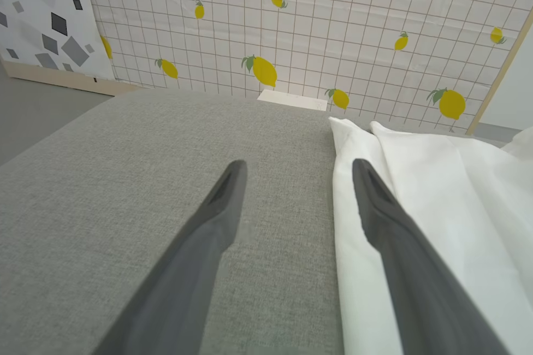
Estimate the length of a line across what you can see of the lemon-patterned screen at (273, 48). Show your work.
Actual size ≈ 120.8 cm
Edge pixels: (112, 48), (517, 48)
Size in pixels = 517 − 112 = 405 px
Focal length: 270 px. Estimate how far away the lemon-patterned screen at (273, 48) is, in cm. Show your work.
Distance from the camera = focal length × actual size / size in pixels = 270 × 120.8 / 405 = 80.5 cm
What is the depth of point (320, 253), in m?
0.18
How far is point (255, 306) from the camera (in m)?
0.15
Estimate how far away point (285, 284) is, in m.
0.16
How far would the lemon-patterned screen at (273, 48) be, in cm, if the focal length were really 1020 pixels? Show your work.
Distance from the camera = focal length × actual size / size in pixels = 1020 × 120.8 / 405 = 304.2 cm
